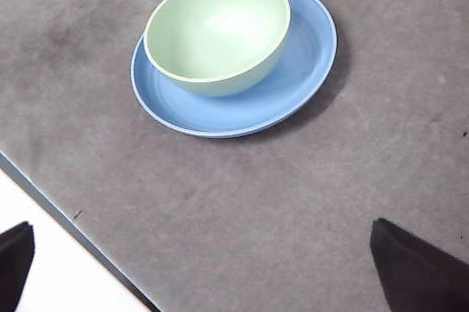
Input: Align with the blue plate located at (253, 110): left or right?
Output: right
Input: Distance of the blue plate located at (253, 110) from the lens in metres? Just the number.
Output: 0.416
Input: Along the gripper's pointing direction, would the green bowl located at (216, 34) lie beyond a 0.6 m advance? Return a boolean.
Output: false
Input: State whether the green bowl located at (216, 34) appears left or right of the gripper.
Output: right
